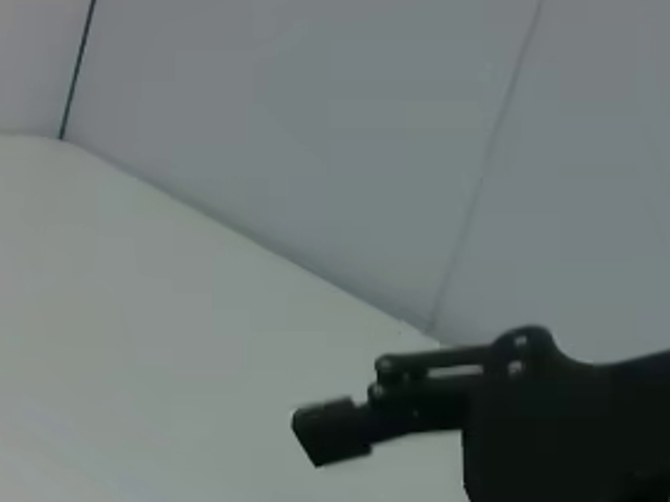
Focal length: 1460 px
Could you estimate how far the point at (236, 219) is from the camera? 1.157 m
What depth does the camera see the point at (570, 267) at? 0.985 m
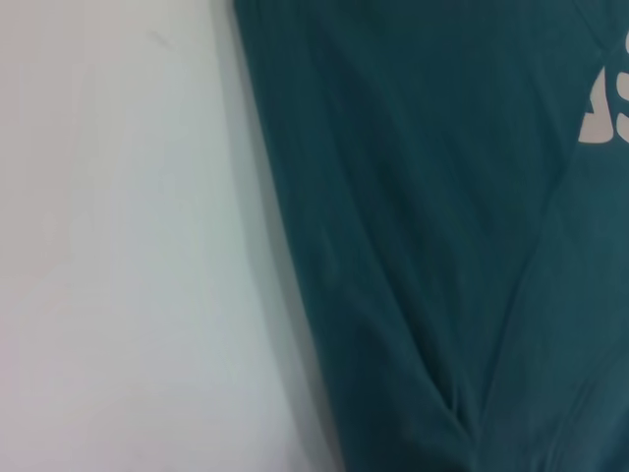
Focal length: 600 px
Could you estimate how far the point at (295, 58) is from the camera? 0.193 m
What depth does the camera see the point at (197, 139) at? 0.175 m
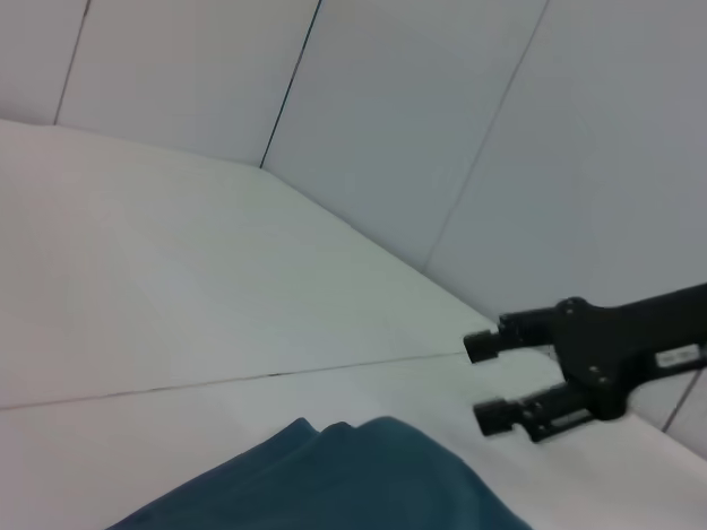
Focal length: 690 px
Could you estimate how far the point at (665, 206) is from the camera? 0.845 m
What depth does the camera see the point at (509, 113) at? 0.975 m
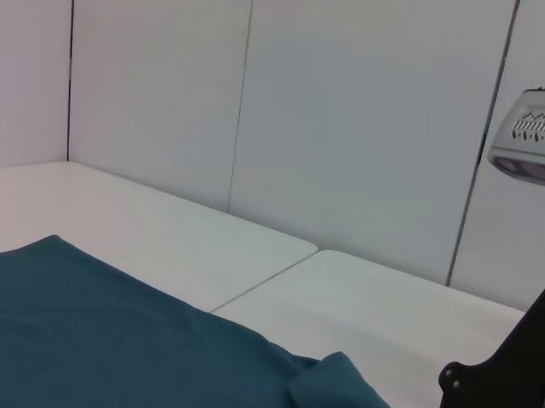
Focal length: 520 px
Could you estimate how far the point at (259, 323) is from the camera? 0.566 m
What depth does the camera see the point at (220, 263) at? 0.709 m
